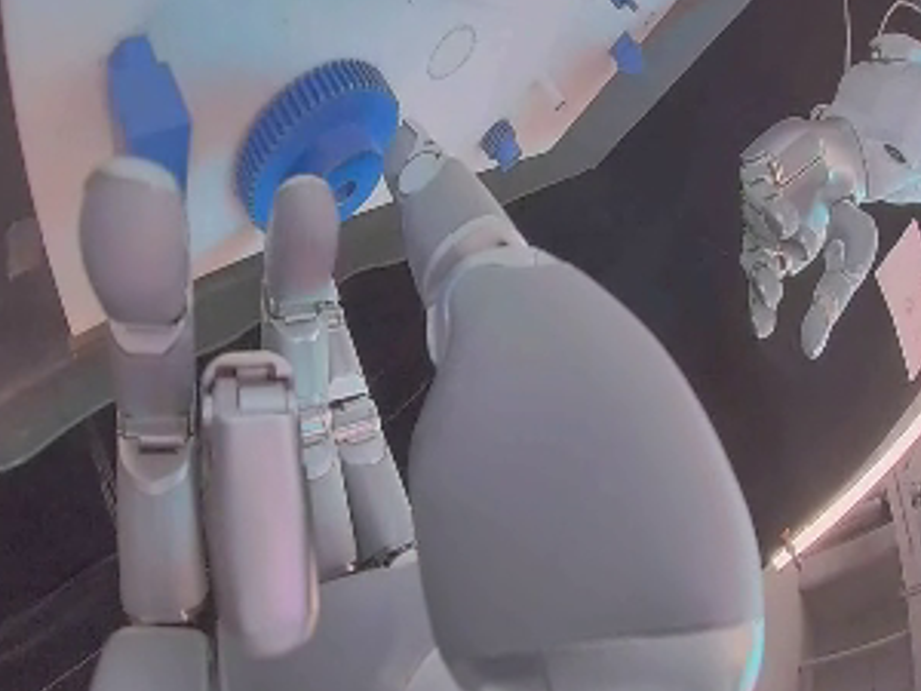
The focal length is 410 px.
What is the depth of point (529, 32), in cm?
17.6
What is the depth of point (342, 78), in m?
0.111
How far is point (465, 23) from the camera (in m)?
0.139
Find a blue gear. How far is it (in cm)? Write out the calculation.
Pixel: (336, 121)
Endpoints: (252, 217), (384, 84)
Size in the image = sqrt((384 - 252)^2 + (217 - 84)^2) = 187 px
Physical size ≈ 5.2 cm
Distance from the camera = focal length * physical size / size in the image = 410 * 5.2 / 187 = 11.4 cm
